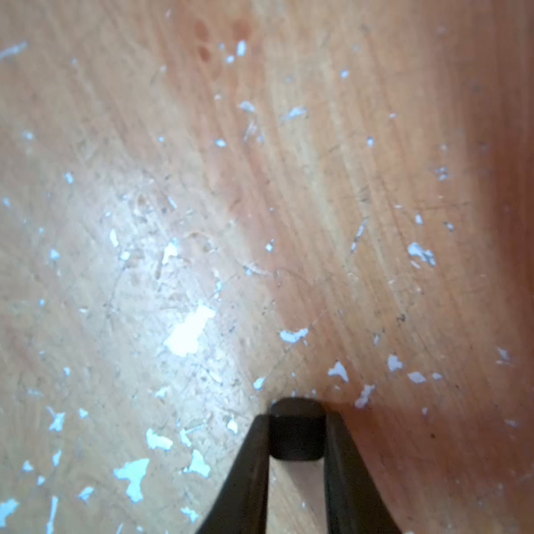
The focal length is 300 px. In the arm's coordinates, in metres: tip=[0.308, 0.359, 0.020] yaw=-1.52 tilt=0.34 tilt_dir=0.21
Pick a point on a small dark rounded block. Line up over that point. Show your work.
Small dark rounded block: at (297, 436)
Spot straight below the gripper: (300, 431)
Offset right in the image ≈ 0.000 m
Offset up in the image ≈ 0.000 m
Image right, in the arm's axes = (cos(yaw), sin(yaw)) = (cos(-1.52), sin(-1.52)) = (0.051, -0.999)
Image up, in the arm's axes = (-sin(yaw), cos(yaw)) = (0.999, 0.051)
Move = offset right · image right + offset up · image up = 0.000 · (0.051, -0.999) + 0.000 · (0.999, 0.051) = (0.000, 0.000) m
New position = tip + move = (0.308, 0.359) + (0.000, 0.000) = (0.308, 0.359) m
Length of the move = √(0.000² + 0.000²) = 0.000 m
Lined up to begin with (within 0.02 m)? 0.000 < 0.02, so yes
